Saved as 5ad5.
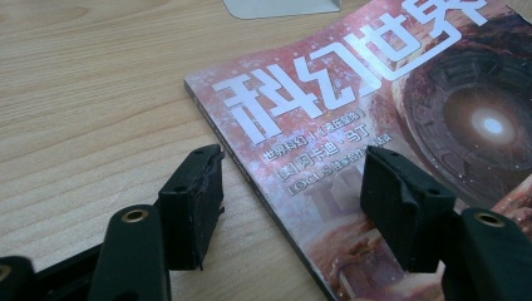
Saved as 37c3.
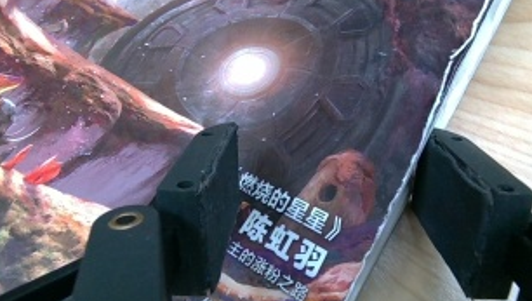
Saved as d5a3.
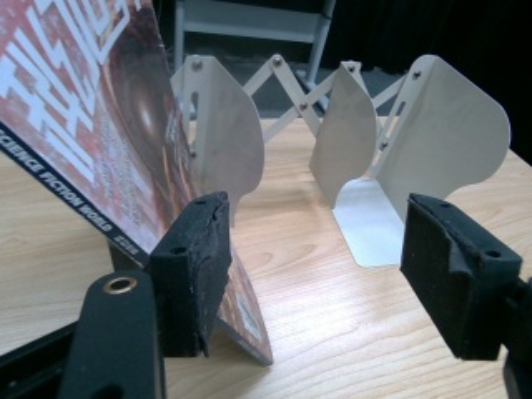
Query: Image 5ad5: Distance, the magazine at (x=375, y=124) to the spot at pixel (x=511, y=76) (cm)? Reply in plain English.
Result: 8.3 cm
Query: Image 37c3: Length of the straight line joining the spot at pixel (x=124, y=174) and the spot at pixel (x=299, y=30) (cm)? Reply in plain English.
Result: It comes to 6.9 cm.
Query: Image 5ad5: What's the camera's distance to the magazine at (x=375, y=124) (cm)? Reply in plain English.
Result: I'd say 13.5 cm.
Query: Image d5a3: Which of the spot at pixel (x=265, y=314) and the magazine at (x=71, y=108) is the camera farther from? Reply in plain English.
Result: The more distant is the spot at pixel (x=265, y=314).
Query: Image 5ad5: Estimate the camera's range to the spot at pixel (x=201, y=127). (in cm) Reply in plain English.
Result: Somewhere near 12.7 cm.
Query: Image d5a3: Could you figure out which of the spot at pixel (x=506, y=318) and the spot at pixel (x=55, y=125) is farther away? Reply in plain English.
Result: The more distant is the spot at pixel (x=55, y=125).
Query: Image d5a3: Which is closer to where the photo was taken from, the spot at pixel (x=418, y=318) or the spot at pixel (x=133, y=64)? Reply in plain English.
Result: The spot at pixel (x=133, y=64).
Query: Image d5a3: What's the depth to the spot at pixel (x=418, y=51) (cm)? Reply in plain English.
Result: I'd estimate 230.4 cm.
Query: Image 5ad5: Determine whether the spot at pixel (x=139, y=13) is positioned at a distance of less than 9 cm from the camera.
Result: nope
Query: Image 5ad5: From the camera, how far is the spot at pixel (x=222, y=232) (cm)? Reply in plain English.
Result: About 10.1 cm.
